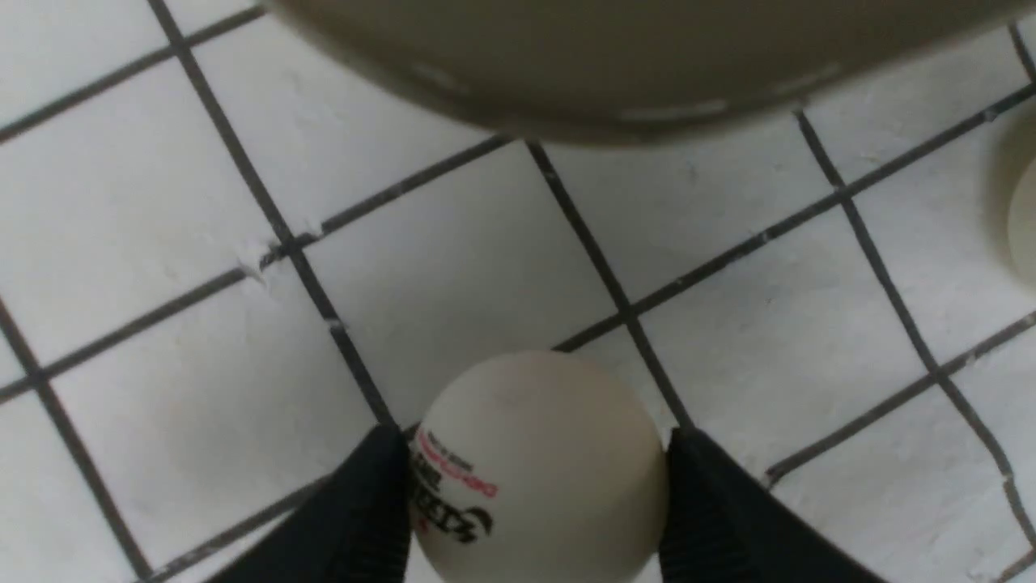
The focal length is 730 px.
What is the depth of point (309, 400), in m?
0.13
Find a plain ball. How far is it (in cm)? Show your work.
Pixel: (541, 482)
Endpoints: (412, 467), (666, 467)
Apparent span = 666 − 412 = 254 px
Real span ≈ 3.7 cm
Depth = focal length × real span ÷ apparent span = 730 × 3.7 ÷ 254 = 10.6 cm
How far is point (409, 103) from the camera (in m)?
0.13
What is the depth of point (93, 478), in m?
0.12
